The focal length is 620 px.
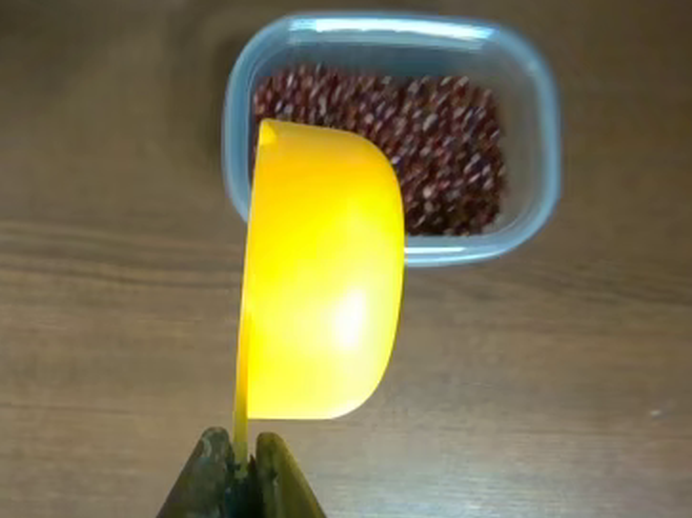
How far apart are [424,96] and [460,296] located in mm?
118

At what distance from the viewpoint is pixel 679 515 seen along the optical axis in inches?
15.46

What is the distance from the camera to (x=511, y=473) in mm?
374

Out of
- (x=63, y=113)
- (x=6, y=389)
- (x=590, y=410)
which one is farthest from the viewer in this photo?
(x=590, y=410)

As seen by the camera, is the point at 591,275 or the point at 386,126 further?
the point at 591,275

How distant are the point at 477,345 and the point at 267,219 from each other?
0.30m

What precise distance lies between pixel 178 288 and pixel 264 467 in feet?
0.92

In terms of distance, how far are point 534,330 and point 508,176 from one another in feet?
0.33

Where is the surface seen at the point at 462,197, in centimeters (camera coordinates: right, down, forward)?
(5.9, -3.3, 33.6)

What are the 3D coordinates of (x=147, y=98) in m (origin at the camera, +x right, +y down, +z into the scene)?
(-0.117, -0.096, 0.351)

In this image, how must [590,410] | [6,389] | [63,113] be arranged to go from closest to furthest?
1. [6,389]
2. [63,113]
3. [590,410]

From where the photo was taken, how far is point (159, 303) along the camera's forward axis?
341mm

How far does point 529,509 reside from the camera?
14.72 inches

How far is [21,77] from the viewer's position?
337 mm

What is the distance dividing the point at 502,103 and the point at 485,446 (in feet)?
0.63

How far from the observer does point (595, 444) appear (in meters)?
0.39

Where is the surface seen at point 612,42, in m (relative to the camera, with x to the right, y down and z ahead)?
(0.167, -0.138, 0.417)

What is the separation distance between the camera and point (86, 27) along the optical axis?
348 mm

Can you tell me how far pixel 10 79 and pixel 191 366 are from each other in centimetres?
20.0

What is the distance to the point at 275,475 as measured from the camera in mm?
76

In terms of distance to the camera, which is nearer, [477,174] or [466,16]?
[477,174]

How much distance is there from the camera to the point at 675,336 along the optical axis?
0.40 m

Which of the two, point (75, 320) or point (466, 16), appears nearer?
point (75, 320)
